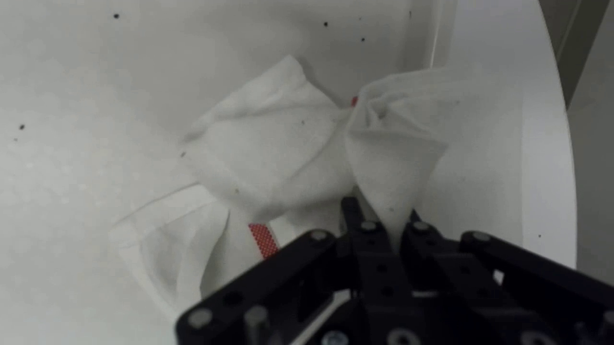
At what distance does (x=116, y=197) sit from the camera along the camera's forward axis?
0.187 meters

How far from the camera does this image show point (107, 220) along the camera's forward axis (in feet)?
0.617

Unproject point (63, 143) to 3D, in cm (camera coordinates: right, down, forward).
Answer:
(-12.4, -1.5, 17.9)

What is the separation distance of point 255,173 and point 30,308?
14.6cm

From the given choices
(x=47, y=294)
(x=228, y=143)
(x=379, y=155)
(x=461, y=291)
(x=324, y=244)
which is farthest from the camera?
(x=47, y=294)

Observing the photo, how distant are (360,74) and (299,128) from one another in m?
0.066

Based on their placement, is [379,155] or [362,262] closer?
[362,262]

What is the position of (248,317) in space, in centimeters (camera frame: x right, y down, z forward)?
(-1.4, 3.5, 8.6)

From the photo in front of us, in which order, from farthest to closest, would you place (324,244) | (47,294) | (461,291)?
(47,294) > (324,244) > (461,291)

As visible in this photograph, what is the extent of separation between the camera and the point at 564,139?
0.794 ft

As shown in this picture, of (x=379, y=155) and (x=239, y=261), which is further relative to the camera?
(x=239, y=261)

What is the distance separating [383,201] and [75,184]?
0.157 m

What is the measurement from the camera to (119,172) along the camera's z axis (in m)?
0.186

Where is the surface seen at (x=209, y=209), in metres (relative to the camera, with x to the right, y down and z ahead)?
(-0.053, 0.019, 0.191)

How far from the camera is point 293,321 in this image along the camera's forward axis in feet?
0.349

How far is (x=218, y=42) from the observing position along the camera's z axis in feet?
0.614

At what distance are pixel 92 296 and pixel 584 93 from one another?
1.272 meters

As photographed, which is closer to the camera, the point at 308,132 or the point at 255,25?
the point at 308,132

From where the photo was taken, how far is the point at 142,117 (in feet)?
0.605

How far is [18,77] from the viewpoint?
0.172 meters

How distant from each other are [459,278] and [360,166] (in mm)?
63

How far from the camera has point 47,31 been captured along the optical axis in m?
0.172

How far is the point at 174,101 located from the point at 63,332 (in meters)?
0.140
